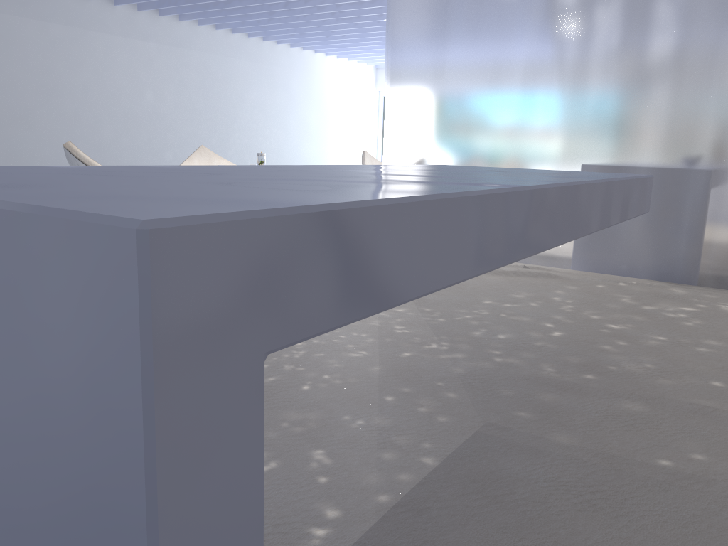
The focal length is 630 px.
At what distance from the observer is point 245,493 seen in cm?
28

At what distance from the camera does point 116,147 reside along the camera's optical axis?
27.3ft

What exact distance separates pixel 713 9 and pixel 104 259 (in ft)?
7.27

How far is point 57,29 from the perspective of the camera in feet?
24.5

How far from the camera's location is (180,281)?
23cm

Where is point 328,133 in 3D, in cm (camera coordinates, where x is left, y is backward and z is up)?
(69, -1217, 270)

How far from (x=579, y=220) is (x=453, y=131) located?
181cm

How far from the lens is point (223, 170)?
632 mm

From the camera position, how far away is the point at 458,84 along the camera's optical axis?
95.2 inches

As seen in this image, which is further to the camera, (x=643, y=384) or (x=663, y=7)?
(x=663, y=7)

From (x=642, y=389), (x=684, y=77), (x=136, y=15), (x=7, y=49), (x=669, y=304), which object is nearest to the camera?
(x=642, y=389)

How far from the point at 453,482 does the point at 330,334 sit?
56cm

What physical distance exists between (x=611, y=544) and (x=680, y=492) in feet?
0.51

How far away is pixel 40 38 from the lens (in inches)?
288

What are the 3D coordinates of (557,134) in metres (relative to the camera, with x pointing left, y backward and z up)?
(-0.69, -2.26, 0.50)

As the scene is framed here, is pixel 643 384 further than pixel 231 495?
Yes

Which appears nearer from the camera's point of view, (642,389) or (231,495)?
(231,495)

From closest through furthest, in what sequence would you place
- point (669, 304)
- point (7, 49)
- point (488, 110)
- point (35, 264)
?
point (35, 264), point (669, 304), point (488, 110), point (7, 49)

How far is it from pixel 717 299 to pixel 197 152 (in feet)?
15.3

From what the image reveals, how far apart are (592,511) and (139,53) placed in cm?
901

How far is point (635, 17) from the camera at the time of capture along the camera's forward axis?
2.05 metres

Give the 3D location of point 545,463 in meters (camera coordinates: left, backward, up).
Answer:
(-0.22, -0.78, -0.23)

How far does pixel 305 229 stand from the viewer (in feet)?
0.95
